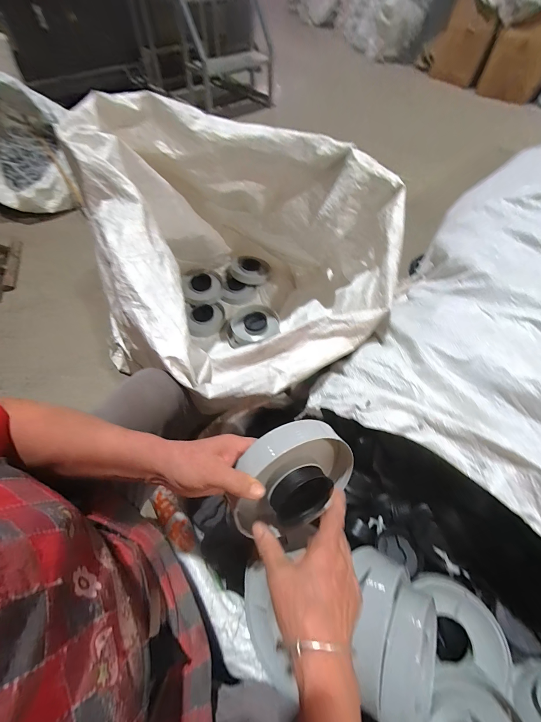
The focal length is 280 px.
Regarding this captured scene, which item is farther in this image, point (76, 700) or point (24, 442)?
point (24, 442)

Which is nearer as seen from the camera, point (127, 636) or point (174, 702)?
point (127, 636)

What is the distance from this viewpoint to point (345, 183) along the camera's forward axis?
698mm

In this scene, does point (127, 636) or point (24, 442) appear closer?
point (127, 636)

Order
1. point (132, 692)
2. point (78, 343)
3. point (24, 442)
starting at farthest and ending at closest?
point (78, 343)
point (24, 442)
point (132, 692)

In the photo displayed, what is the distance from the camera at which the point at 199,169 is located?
67.4 cm

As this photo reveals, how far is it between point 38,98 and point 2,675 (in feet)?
7.710

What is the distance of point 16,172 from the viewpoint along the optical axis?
4.751 feet

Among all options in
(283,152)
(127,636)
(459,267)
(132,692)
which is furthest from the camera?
(283,152)

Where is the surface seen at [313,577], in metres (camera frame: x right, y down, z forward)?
(0.038, 0.189, 0.249)

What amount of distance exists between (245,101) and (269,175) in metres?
2.057

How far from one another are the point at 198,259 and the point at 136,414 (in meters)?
0.736

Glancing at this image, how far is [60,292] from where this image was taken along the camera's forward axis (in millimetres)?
1166

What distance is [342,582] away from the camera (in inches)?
9.95

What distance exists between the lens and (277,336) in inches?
20.06

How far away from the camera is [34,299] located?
45.09 inches

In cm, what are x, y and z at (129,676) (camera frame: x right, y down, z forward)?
(-11.1, 24.7, 22.3)

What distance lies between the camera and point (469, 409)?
43.5 cm

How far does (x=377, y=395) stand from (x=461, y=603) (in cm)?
32.9

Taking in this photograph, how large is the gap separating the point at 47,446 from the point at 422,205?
1.708 m

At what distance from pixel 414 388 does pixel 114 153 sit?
654 mm

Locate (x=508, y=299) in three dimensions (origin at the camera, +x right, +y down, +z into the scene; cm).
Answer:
(43.3, -11.1, 51.7)

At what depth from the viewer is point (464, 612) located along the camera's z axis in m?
0.422
